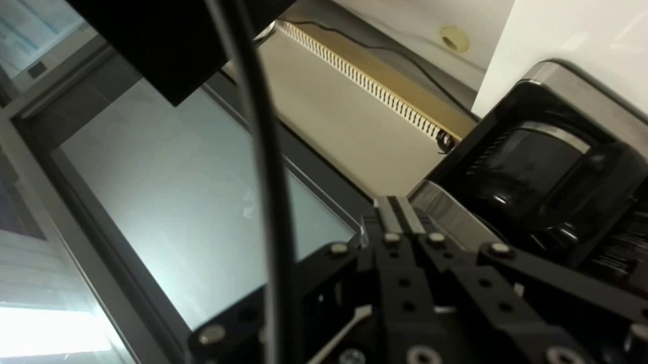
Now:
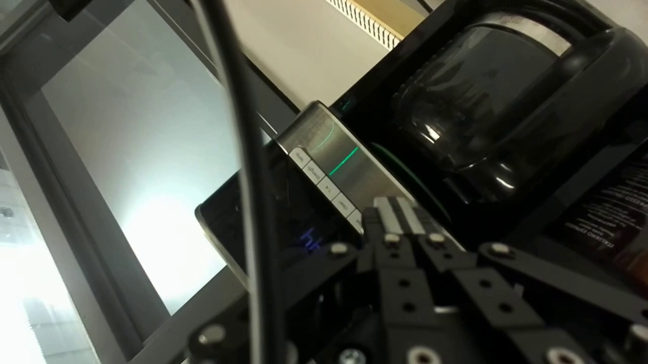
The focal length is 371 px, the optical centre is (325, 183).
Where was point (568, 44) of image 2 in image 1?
[588, 146]
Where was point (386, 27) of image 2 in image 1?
[411, 108]
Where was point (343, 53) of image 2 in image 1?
[372, 125]
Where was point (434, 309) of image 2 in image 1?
on the gripper
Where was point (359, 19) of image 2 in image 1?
[385, 100]
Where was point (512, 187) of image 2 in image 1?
[577, 238]
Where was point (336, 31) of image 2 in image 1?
[363, 107]
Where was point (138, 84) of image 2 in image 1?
[170, 146]
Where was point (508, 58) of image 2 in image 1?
[547, 152]
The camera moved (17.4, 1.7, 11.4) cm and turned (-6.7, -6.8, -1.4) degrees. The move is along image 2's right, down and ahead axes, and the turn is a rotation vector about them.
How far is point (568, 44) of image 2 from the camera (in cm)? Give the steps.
Same point in image 1: (588, 146)
Lens distortion: small
With the camera's turn undone = (588, 146) rotated by (6.7, 6.8, 1.4) degrees = (668, 103)
Shift in x = 668 - 568 = 100 px
Pixels from centre = 668 - 325 = 343 px
Depth = (focal length * move right - pixels from centre * move ahead) / shift = (371 * 17.4 - 343 * 11.4) / 100 = (6455.4 - 3910.2) / 100 = 2545.2 / 100 = 25.5 cm
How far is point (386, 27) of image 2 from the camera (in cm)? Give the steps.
Same point in image 1: (411, 108)
Lens distortion: small
With the camera's turn undone = (411, 108) rotated by (6.7, 6.8, 1.4) degrees = (465, 61)
Shift in x = 465 - 386 = 79 px
Pixels from centre = 465 - 325 = 140 px
Depth = (focal length * move right - pixels from centre * move ahead) / shift = (371 * 17.4 - 140 * 11.4) / 79 = (6455.4 - 1596) / 79 = 4859.4 / 79 = 61.5 cm
